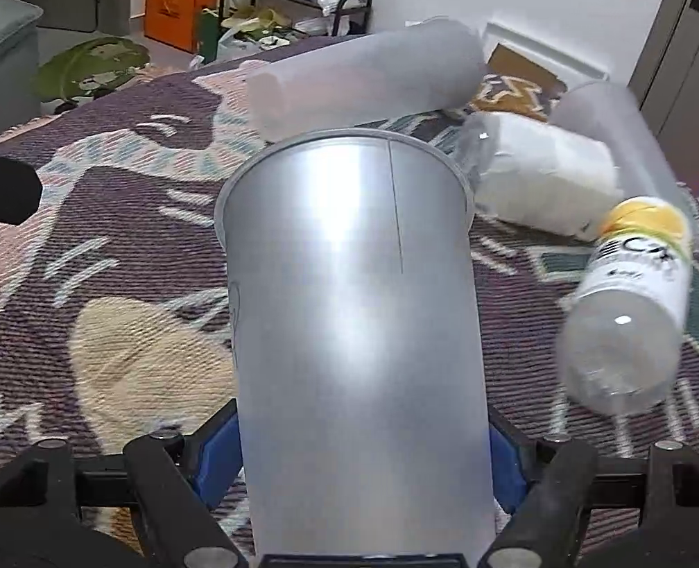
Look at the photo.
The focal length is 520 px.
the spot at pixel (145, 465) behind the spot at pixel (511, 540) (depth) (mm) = 20
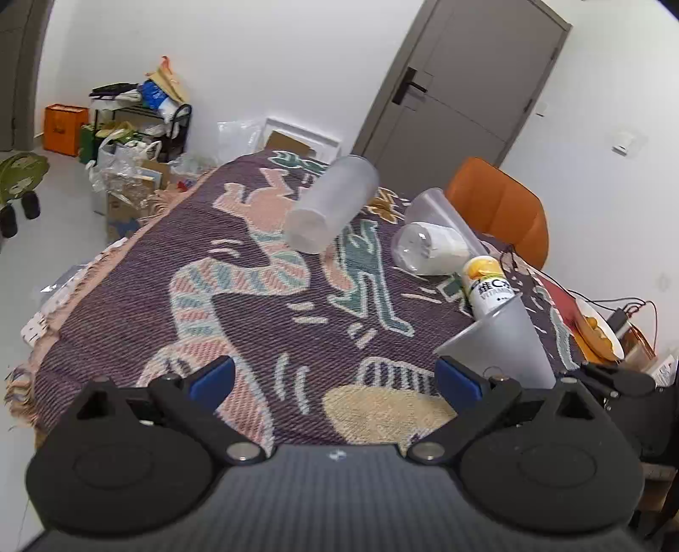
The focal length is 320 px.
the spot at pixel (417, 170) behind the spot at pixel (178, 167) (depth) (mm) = 392
